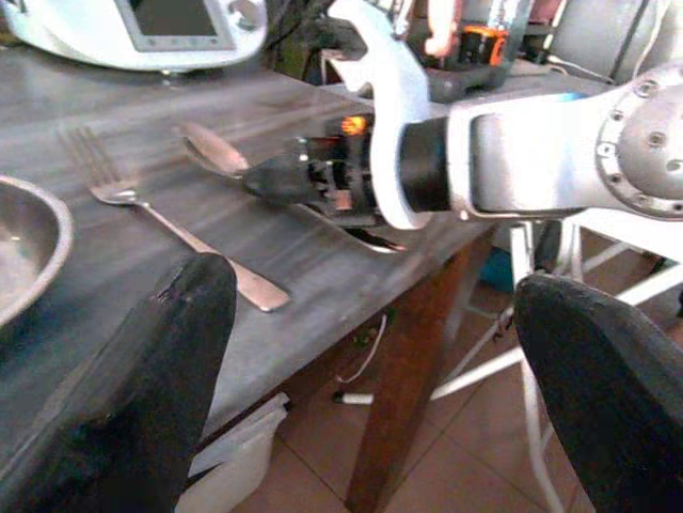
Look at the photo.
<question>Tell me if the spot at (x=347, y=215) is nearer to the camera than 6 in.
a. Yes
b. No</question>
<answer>b.</answer>
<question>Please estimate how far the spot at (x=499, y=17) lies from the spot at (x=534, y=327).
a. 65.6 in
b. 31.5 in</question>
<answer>b.</answer>
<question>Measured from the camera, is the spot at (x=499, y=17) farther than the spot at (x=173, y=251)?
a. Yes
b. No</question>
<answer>a.</answer>
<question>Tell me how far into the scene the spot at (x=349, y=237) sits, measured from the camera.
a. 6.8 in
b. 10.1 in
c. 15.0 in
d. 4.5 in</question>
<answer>b.</answer>
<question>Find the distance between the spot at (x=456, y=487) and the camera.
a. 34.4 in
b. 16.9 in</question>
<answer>a.</answer>
